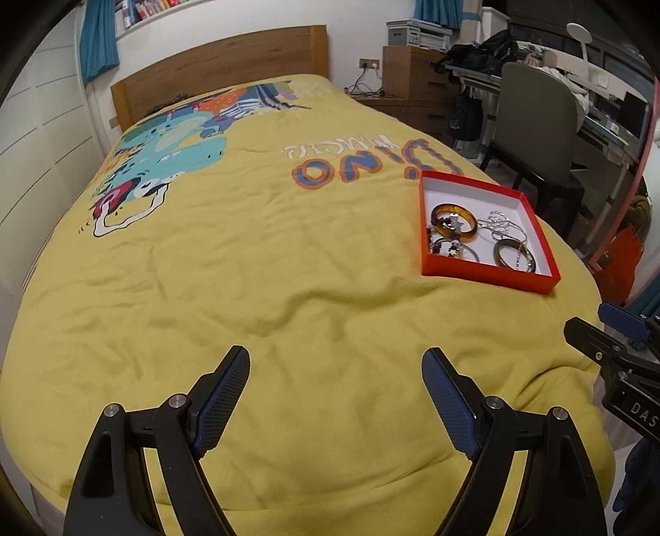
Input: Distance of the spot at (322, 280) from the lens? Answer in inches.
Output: About 11.3 in from the camera.
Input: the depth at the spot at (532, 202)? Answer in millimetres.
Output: Around 1256 mm.
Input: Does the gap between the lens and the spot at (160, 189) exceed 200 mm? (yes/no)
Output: Yes.
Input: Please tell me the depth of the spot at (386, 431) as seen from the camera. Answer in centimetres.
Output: 18.4 cm, roughly.
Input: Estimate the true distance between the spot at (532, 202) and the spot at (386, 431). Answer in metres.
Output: It's about 1.785 m.
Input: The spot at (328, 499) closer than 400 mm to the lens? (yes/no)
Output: Yes.
